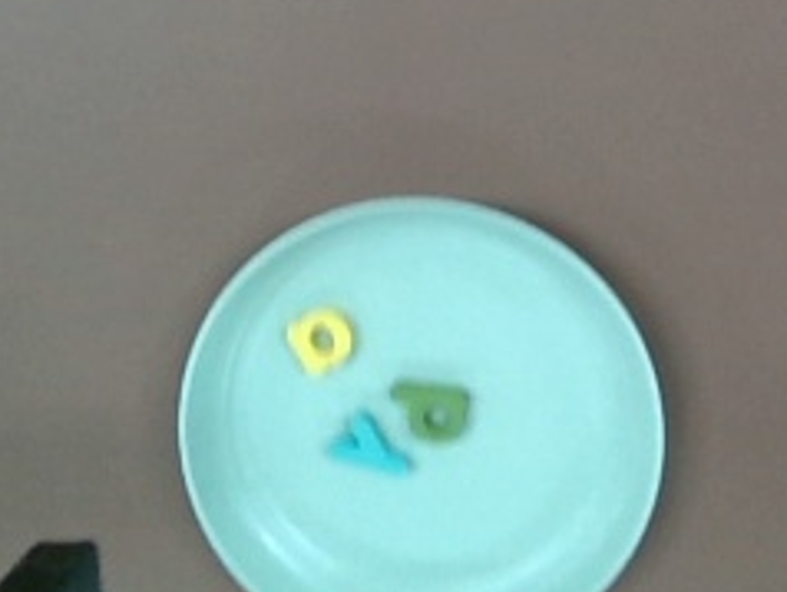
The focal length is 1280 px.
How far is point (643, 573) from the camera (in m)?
0.547
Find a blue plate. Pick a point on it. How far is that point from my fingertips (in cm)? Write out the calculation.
Where the fingertips would meet: at (489, 580), depth ~ 16.4 cm
Blue plate: at (428, 504), depth ~ 54.3 cm
Ahead = object depth - fingertip depth = 54.3 - 16.4 = 37.9 cm
Right of the fingertips ~ -5.1 cm
Down from the fingertips ~ 10.6 cm
Total distance = sqrt(ahead**2 + right**2 + down**2) = sqrt(37.9**2 + (-5.1)**2 + 10.6**2) = 39.7 cm
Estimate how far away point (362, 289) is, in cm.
53.0
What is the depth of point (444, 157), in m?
0.529
